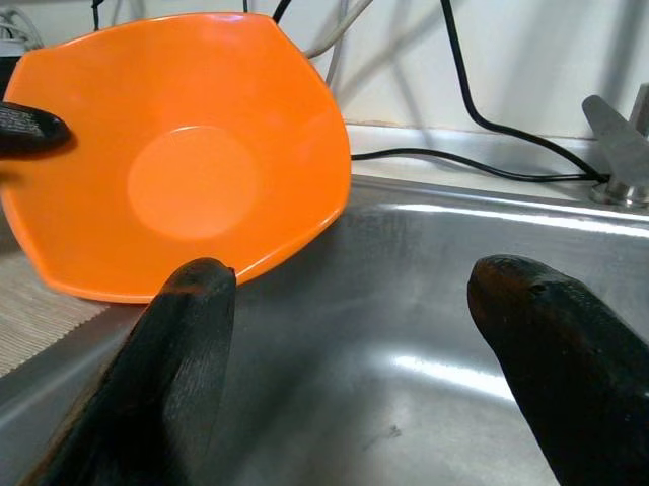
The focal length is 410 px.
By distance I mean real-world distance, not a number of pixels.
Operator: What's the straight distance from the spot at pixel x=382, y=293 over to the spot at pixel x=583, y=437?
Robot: It's about 30.8 cm.
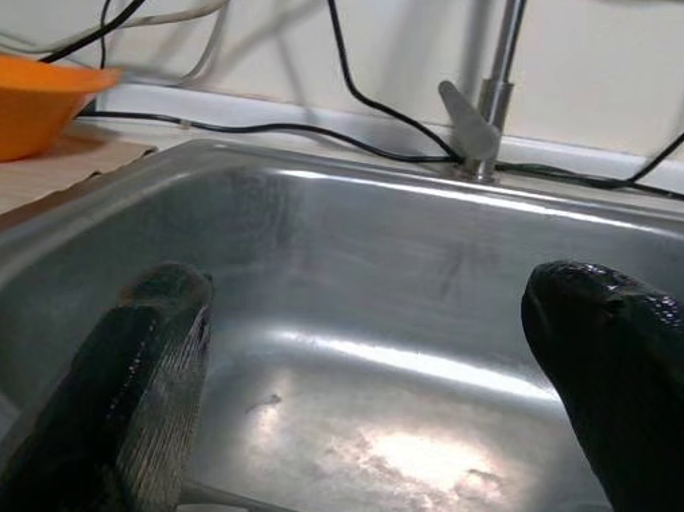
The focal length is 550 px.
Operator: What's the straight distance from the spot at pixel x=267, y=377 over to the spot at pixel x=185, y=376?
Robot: It's about 40.6 cm.
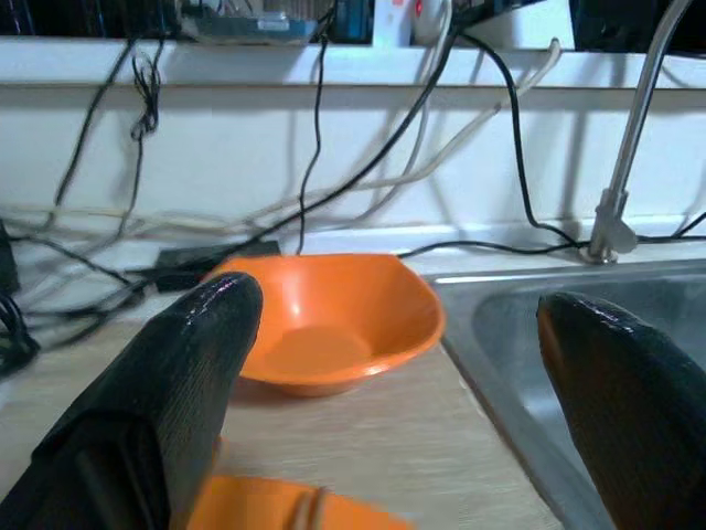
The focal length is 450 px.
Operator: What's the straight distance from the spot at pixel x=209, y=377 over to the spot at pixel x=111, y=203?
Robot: It's about 50.9 cm.
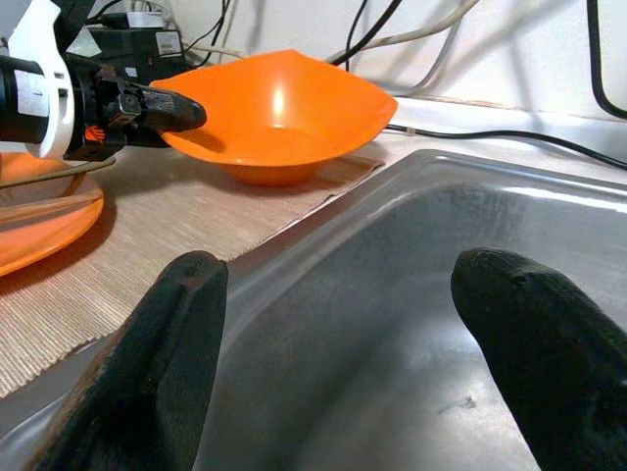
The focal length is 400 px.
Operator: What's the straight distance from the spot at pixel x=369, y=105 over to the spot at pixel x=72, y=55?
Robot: It's about 23.5 cm.
